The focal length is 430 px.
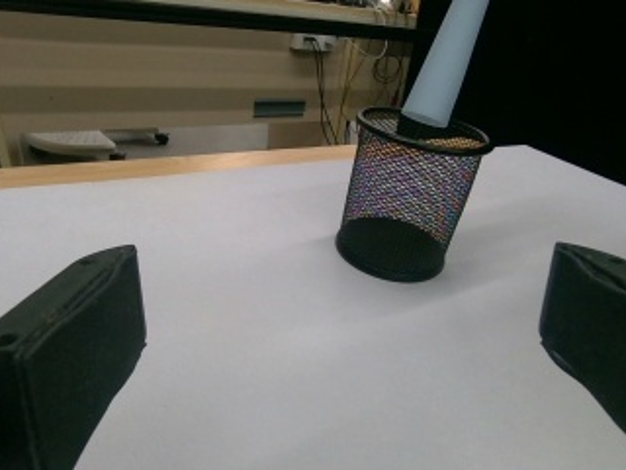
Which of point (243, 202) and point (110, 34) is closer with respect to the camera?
point (243, 202)

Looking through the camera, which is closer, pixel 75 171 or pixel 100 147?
pixel 75 171

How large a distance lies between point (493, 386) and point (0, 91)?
1.367m

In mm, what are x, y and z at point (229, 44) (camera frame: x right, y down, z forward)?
(-266, -608, 1340)

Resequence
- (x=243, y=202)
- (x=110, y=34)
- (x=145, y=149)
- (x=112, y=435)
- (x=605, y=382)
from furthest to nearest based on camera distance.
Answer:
(x=145, y=149) > (x=110, y=34) > (x=243, y=202) > (x=112, y=435) > (x=605, y=382)

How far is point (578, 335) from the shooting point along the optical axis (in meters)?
0.083

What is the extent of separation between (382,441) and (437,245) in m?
0.144

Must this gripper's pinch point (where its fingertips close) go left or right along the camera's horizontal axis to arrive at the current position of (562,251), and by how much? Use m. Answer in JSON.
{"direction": "right", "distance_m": 0.045}

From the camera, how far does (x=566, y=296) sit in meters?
0.085

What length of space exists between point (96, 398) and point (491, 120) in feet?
4.240

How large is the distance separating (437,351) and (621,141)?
34.06 inches

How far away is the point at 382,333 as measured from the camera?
0.247 m

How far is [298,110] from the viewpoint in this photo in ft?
5.219

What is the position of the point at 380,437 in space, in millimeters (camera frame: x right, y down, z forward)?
(30, 90, 189)

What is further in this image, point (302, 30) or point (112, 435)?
point (302, 30)

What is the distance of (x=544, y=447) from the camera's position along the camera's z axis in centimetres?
19.7

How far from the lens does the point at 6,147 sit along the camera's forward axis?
116.7 centimetres

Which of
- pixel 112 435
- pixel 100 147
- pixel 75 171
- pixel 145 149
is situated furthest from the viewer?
pixel 145 149

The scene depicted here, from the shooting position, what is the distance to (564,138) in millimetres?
979

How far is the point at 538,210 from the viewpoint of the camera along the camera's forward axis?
1.454 ft

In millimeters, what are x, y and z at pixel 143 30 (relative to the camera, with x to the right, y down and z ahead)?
(-490, -591, 1201)

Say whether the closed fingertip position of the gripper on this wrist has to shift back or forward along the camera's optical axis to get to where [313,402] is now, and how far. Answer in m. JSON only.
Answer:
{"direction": "forward", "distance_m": 0.085}

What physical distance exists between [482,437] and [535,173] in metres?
0.438

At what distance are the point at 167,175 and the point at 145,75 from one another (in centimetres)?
101.8

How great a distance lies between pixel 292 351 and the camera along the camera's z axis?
0.226 metres

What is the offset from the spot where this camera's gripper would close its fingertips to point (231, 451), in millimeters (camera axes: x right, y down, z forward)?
(-38, 81, 58)

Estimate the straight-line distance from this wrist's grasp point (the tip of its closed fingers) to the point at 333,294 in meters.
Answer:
0.163
